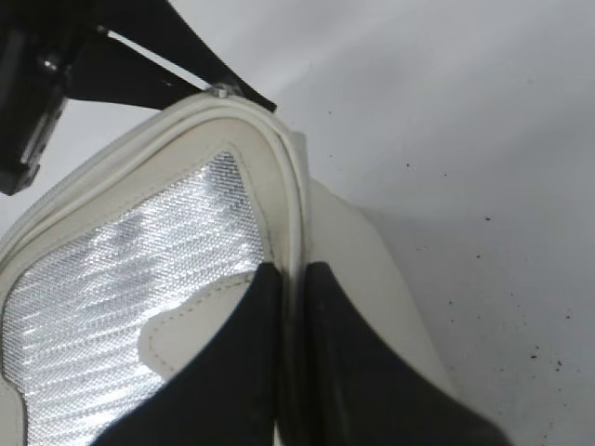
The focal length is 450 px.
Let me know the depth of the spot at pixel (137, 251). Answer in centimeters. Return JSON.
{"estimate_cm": 15.3}
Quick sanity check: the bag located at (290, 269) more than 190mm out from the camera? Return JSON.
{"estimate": false}
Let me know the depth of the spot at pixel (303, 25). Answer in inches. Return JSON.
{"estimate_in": 10.7}
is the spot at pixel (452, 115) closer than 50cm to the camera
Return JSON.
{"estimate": true}
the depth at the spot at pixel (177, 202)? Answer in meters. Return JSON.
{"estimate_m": 0.150}
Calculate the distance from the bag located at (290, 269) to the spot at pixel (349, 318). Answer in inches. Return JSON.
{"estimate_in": 1.1}
